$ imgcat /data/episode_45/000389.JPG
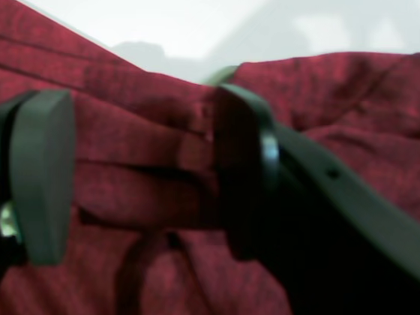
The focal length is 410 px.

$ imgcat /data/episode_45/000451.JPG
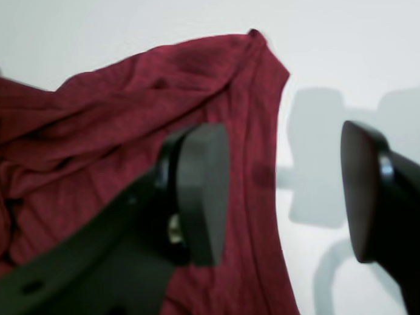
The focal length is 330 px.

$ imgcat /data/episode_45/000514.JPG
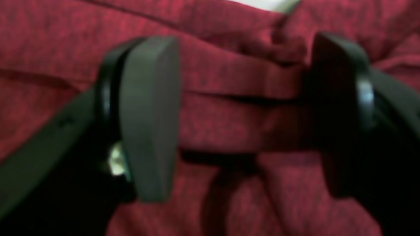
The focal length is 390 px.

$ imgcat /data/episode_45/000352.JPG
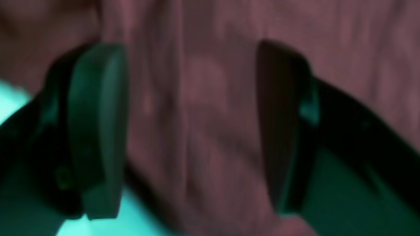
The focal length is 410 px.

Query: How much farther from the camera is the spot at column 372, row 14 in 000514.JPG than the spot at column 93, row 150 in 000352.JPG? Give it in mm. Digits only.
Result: 59
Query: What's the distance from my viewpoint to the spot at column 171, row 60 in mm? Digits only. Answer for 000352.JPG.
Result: 197
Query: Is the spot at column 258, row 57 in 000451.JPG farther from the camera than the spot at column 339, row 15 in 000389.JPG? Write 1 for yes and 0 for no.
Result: 1
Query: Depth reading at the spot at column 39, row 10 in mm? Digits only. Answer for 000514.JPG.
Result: 150
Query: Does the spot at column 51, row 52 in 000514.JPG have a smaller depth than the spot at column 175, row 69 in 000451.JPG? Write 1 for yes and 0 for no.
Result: 1
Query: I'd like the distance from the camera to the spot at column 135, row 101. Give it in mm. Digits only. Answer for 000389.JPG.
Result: 147
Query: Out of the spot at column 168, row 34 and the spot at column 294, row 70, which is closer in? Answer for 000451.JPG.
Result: spot at column 294, row 70
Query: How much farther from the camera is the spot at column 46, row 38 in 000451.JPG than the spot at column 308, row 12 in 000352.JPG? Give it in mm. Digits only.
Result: 57
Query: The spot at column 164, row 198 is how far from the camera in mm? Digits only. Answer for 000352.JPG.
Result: 208
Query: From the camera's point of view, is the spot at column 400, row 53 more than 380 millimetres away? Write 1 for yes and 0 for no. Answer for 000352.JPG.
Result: 0
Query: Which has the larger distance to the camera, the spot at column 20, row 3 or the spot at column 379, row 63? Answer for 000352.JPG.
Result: spot at column 379, row 63
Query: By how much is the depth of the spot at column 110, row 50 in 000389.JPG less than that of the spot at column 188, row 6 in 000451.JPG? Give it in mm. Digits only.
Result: 73
